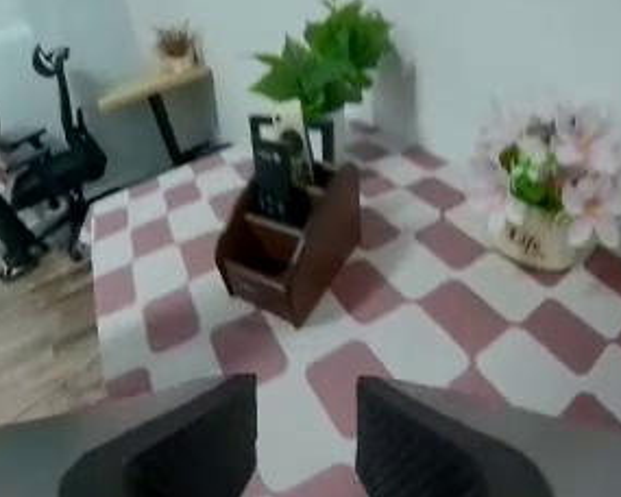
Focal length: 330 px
(1) What's the camera depth reading for pixel (x=521, y=144)? No need to be exact.
Solution: Estimated at 28 centimeters.
(2) Range to the black remote control seen at (x=277, y=179)? No need to be exact.
Solution: It's roughly 33 centimeters from the lens.
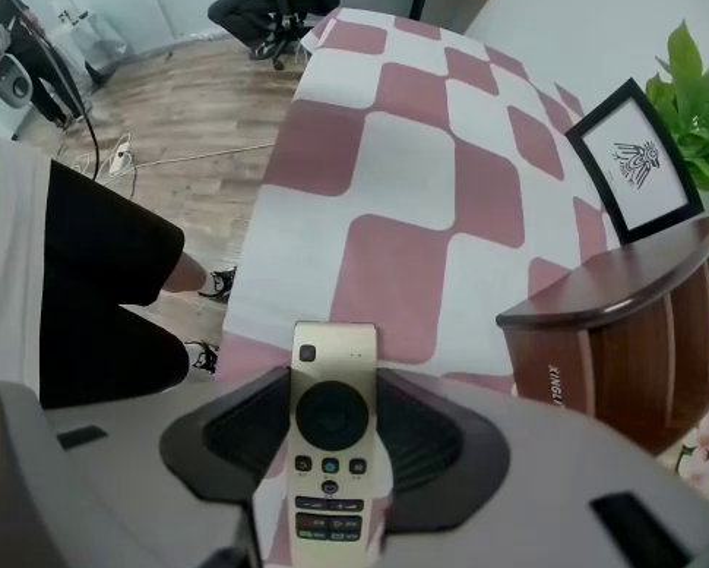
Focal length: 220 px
(3) What's the camera depth reading for the pale remote control seen at (x=332, y=454)? No need to be exact.
Solution: Estimated at 10 centimeters.
(4) Range to the checked table seen at (x=414, y=169)? No need to be exact.
Solution: It's roughly 14 centimeters from the lens.
